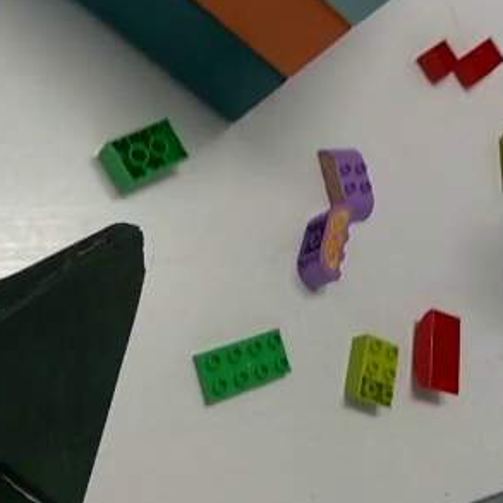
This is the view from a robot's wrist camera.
1. Would you say the green plate near (242, 364) is narrower than 6 cm? (Y/N)
Y
2. Horizontal position check: is the purple brick near (349, 179) right or left of the green plate near (242, 364) in the image?
right
3. For the green plate near (242, 364), the stationary target, which direction must the yellow-green brick near (373, 369) be moved horizontally in the image?
left
4. On screen, is the green plate near (242, 364) positioned down or up compared with the purple brick near (349, 179)?
down
